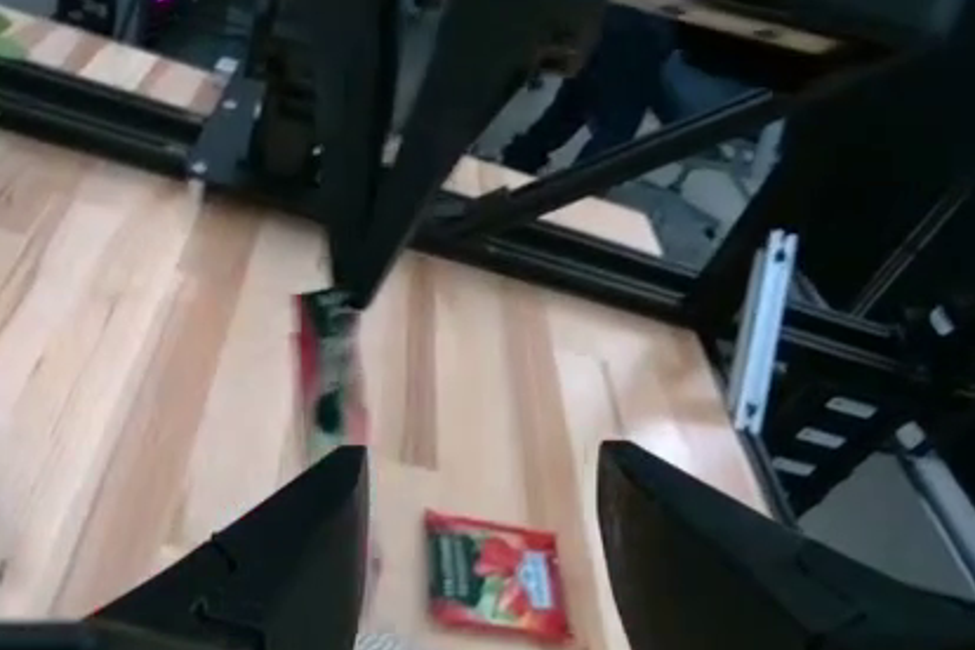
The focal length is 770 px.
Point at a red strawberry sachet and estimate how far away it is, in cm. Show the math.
Position in the image: (495, 575)
Endpoints: (428, 567), (559, 587)
Size in pixels = √((559 − 428)² + (587 − 567)²) = 133 px
Actual size ≈ 6.9 cm
Depth = focal length × actual size / size in pixels = 770 × 6.9 / 133 = 39.9 cm
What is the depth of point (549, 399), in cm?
50.6
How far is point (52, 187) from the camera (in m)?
0.50
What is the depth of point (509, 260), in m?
0.59
